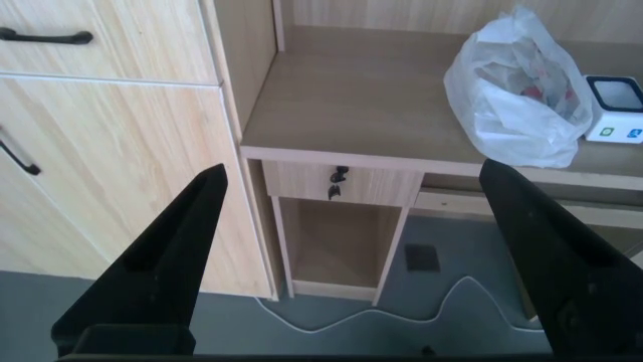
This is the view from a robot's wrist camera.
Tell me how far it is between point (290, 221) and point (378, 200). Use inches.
10.8 in

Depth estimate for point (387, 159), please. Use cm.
51.2 cm

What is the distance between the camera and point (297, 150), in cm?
51.6 cm

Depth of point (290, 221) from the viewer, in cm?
80.6 cm

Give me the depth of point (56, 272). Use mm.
940 mm

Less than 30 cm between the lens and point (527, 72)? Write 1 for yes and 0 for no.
0

